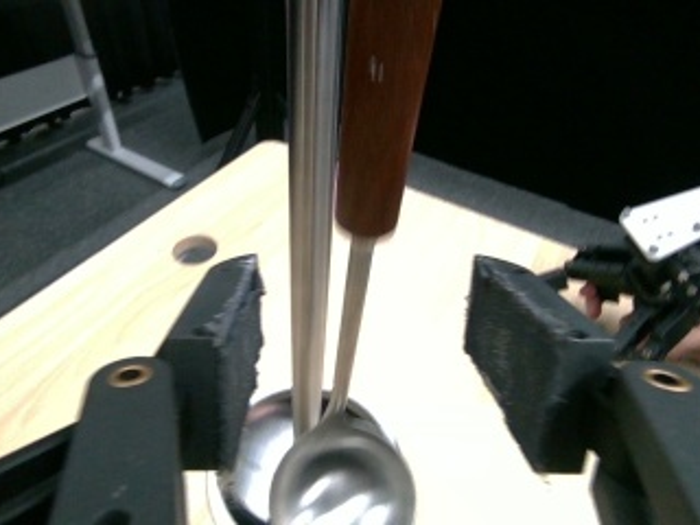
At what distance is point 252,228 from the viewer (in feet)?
1.834

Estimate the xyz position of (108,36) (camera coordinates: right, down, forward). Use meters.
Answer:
(-1.051, -0.985, 1.995)

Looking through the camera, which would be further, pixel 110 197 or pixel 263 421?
pixel 110 197

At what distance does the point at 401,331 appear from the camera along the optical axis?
0.469 metres

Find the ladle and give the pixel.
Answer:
(355,329)

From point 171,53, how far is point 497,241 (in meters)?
2.292

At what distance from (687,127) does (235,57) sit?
124.9 cm

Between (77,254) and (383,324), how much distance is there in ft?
4.205

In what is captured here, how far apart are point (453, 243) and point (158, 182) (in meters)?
1.426

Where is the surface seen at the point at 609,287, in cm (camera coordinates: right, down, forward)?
(23.1, 2.3, 43.6)

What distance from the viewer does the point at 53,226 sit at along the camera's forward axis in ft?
4.913

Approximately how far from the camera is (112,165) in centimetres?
176.3

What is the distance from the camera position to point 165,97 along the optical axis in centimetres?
220.9

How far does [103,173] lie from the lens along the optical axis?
67.76 inches

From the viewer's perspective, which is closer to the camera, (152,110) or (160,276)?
(160,276)

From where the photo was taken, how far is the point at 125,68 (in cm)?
213.8

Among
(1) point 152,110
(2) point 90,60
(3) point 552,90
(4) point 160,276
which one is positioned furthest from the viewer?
(1) point 152,110

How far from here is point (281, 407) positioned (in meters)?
0.387
